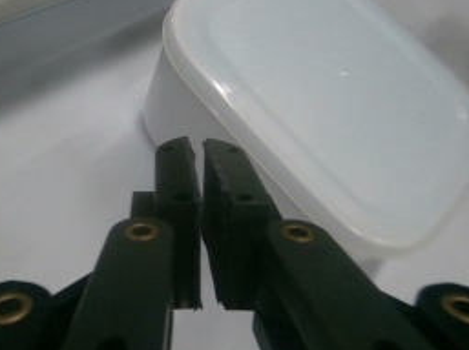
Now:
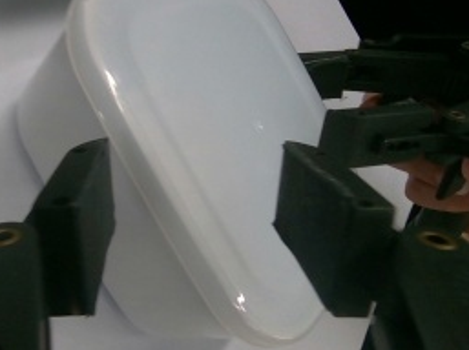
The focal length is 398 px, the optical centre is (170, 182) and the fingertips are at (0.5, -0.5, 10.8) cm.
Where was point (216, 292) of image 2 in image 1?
[333, 223]
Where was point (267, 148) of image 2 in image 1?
[355, 89]
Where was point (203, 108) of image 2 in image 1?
[288, 74]
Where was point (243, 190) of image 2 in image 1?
[338, 133]
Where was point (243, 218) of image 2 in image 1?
[341, 155]
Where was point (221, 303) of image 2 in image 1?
[342, 232]
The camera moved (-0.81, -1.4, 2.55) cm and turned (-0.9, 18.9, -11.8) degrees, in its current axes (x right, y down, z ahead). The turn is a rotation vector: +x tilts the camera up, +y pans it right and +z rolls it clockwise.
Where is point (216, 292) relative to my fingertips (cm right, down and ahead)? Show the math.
Match in image 1: (333, 223)
Lens distortion: small
With the camera's turn undone = (333, 223) rotated by (0.9, -18.9, 11.8) degrees = (184, 231)
Disparity in y = 231 − 292 = -61 px
Pixels from centre = 231 − 182 = 49 px
Depth = (focal length × move down − pixels from centre × move ahead) ÷ disparity = (398 × (-1.4) − 49 × 2.55) ÷ (-61) = (-557.2 − 124.95) ÷ (-61) = -682.15 ÷ (-61) = 11.2 cm
Right of the camera = (x − centre x) × depth ÷ focal length = (216 − 170) × 11.2 ÷ 398 = 1.3 cm
Down from the camera = (y − centre y) × depth ÷ focal length = (292 − 182) × 11.2 ÷ 398 = 3.1 cm
From the fingertips = (right, down, depth) − fingertips = (1.3, 3.1, 11.2) − (0.5, -0.5, 10.8) = (0.8, 3.6, 0.4) cm
Is that point where the fingertips would close? no
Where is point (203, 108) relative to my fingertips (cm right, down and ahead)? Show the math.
Match in image 1: (288, 74)
Lens distortion: small
With the camera's turn undone = (288, 74) rotated by (0.9, -18.9, 11.8) degrees = (174, 85)
Disparity in x = 174 − 203 = -29 px
Pixels from centre = 174 − 170 = 4 px
Depth = (focal length × move right − pixels from centre × move ahead) ÷ disparity = (398 × (-0.81) − 4 × 2.55) ÷ (-29) = (-322.38 − 10.2) ÷ (-29) = -332.58 ÷ (-29) = 11.5 cm
Right of the camera = (x − centre x) × depth ÷ focal length = (203 − 170) × 11.5 ÷ 398 = 1.0 cm
Down from the camera = (y − centre y) × depth ÷ focal length = (108 − 182) × 11.5 ÷ 398 = -2.1 cm
From the fingertips = (right, down, depth) − fingertips = (1.0, -2.1, 11.5) − (0.5, -0.5, 10.8) = (0.5, -1.6, 0.7) cm
Is that point where the fingertips would close? maybe
